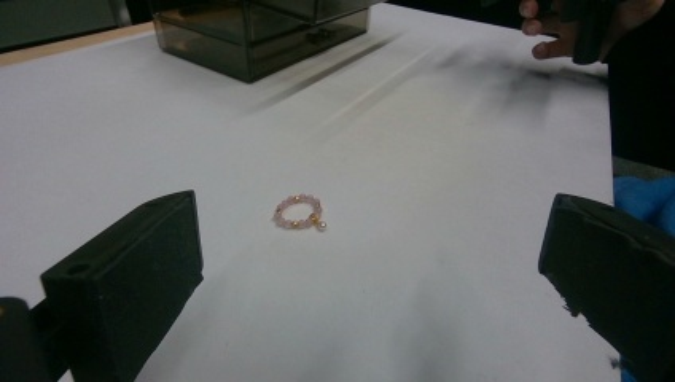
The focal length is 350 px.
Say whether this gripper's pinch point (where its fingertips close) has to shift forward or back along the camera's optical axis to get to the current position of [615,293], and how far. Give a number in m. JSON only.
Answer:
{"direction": "back", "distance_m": 0.046}

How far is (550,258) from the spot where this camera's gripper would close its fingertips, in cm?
5.2

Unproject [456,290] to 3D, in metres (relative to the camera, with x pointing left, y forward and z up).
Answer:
(-0.059, 0.172, -0.049)

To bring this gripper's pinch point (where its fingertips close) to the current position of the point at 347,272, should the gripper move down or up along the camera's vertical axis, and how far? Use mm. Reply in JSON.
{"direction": "down", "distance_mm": 34}

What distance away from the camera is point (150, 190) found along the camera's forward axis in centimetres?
20.9

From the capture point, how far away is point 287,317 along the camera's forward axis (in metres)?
0.154

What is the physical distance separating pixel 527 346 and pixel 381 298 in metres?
0.068

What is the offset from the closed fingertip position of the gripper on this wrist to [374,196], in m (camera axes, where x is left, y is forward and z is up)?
(-0.014, 0.106, 0.004)

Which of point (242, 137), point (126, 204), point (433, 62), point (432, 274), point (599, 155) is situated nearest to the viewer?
point (432, 274)

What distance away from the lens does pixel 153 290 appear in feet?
0.233

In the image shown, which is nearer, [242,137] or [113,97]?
[242,137]

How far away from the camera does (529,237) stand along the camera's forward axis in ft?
0.667

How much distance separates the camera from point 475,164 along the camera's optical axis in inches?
10.08

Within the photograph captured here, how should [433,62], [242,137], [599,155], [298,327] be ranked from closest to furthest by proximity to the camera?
[298,327]
[242,137]
[599,155]
[433,62]

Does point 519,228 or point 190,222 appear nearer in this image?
point 190,222

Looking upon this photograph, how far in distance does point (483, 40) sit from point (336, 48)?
221mm

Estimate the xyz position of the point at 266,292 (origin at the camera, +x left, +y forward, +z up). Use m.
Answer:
(0.033, 0.163, -0.047)

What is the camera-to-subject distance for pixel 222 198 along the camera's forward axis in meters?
0.208

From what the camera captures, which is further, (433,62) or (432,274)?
(433,62)

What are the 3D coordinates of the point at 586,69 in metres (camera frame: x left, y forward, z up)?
(-0.311, 0.428, 0.153)

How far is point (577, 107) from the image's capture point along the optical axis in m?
0.344

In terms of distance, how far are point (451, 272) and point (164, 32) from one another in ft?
1.175

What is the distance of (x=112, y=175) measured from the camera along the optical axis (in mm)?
216

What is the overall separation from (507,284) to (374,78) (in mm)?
253

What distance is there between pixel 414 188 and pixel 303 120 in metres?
0.112

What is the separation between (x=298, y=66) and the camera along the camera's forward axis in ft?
1.216

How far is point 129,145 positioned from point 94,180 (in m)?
0.040
